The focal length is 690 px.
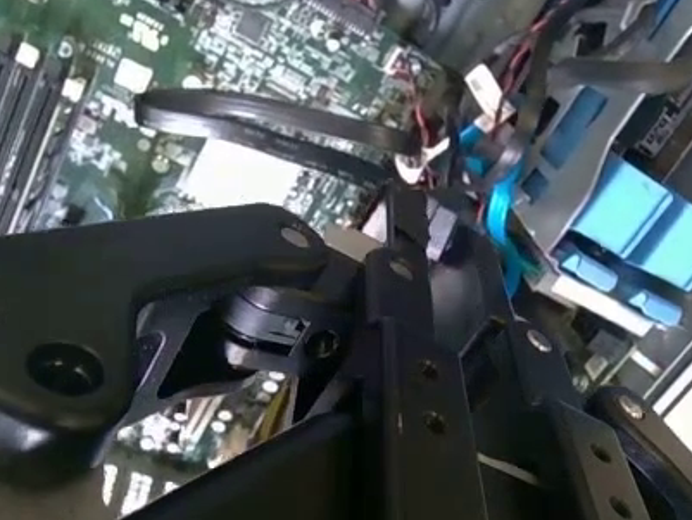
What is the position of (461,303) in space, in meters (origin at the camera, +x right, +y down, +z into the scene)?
(0.023, 0.009, 0.134)

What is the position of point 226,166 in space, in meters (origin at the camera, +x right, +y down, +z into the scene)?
(-0.055, -0.043, 0.325)

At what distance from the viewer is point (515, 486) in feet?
0.285

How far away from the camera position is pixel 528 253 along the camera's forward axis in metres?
0.246

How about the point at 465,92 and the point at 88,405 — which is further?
the point at 465,92

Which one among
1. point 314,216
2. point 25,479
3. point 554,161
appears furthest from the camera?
point 314,216

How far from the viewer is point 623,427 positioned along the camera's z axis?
4.12 inches

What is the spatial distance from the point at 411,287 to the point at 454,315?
0.023 m

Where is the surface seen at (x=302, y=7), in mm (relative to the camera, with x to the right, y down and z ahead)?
(-18, -110, 303)

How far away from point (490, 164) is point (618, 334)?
0.272 ft

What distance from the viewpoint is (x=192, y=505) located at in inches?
2.67

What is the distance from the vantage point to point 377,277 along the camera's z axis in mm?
115

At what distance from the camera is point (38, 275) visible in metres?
0.079

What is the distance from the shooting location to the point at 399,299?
11.0 centimetres

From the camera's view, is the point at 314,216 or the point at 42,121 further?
the point at 314,216

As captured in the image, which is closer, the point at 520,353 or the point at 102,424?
the point at 102,424

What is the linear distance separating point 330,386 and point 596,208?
0.141m

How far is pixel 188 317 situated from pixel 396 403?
0.033 metres

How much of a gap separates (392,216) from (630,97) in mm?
113

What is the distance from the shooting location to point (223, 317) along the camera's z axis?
104 millimetres

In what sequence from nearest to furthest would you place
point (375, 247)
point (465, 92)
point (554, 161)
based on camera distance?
point (375, 247), point (554, 161), point (465, 92)

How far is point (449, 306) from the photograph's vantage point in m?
0.137
